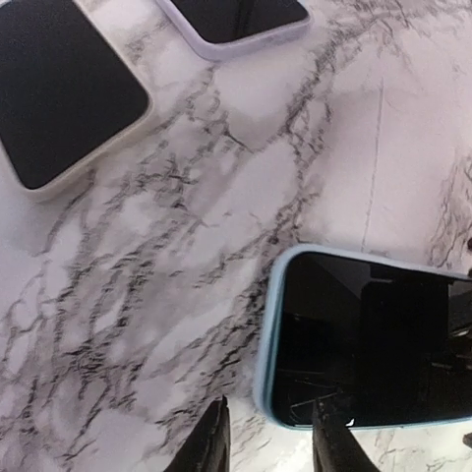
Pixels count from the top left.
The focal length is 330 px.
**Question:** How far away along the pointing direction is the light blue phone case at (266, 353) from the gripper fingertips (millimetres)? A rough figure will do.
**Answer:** ~29 millimeters

